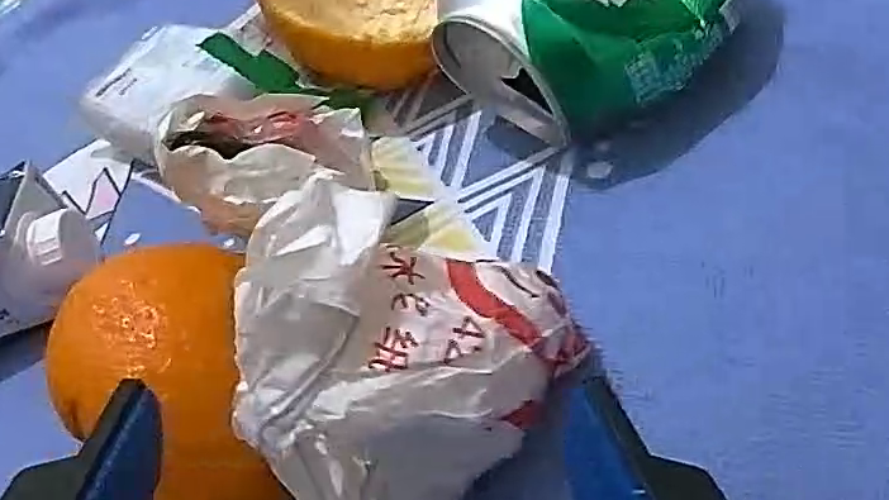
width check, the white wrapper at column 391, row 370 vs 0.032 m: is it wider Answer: yes
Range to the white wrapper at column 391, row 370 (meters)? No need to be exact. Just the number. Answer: 0.14
